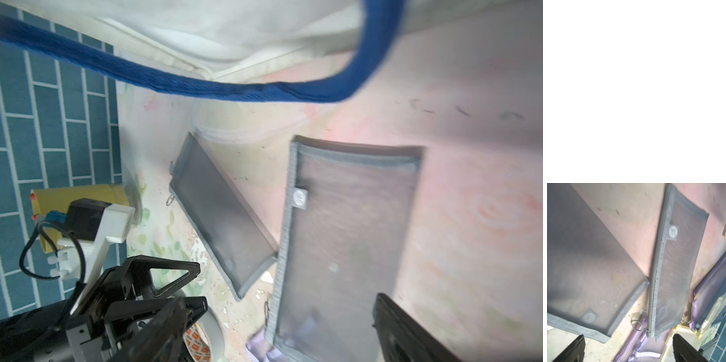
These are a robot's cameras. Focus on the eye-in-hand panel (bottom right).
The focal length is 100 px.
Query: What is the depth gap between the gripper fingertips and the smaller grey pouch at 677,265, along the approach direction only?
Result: About 129 millimetres, forward only.
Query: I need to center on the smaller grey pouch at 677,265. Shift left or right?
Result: That's right.
